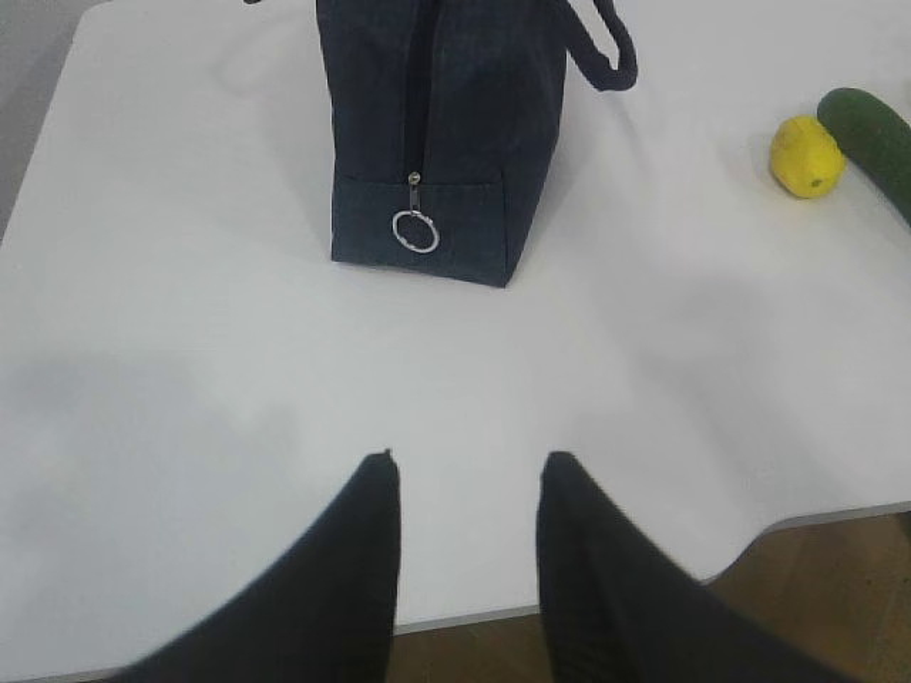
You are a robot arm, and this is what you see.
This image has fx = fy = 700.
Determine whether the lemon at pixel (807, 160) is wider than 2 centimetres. yes
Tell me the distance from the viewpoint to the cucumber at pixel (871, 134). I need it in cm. It's about 52.0 centimetres away.
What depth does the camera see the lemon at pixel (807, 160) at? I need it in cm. 50.2 centimetres or so.
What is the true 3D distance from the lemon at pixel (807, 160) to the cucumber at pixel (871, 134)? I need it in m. 0.063 metres or so.
